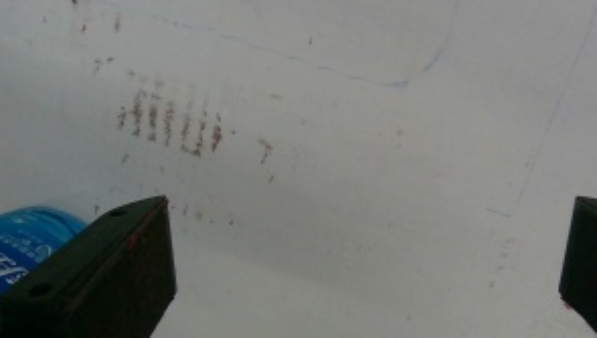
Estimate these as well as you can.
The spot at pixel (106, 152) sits 30.7 cm from the camera.
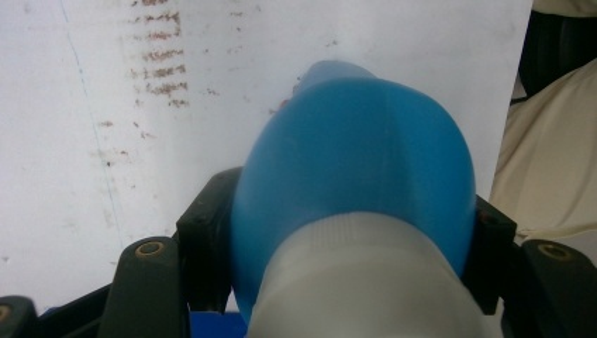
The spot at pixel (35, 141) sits 23.3 cm from the camera.
